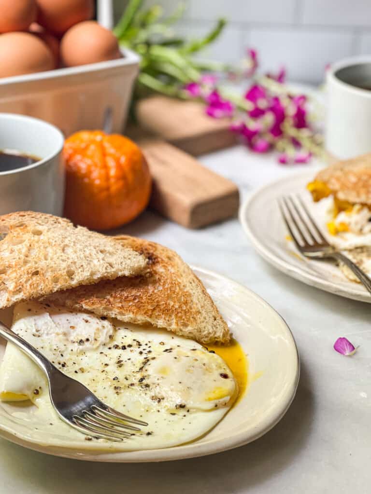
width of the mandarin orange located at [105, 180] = 74 mm
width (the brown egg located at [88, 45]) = 46 mm
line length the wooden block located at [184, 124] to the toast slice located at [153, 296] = 333 mm
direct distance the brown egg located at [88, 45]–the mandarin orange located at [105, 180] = 126 mm
